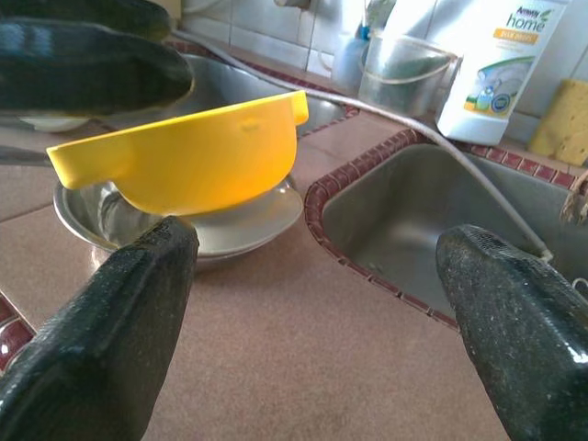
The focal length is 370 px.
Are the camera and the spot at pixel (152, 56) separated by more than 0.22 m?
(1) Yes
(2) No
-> 2
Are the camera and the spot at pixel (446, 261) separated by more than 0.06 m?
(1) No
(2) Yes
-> 2
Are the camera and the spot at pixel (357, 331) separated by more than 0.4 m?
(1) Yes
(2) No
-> 2
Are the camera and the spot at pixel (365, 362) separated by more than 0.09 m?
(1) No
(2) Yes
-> 2
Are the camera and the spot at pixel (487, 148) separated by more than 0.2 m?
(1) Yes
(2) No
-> 1
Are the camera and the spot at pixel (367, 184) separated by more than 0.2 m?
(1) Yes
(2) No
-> 1
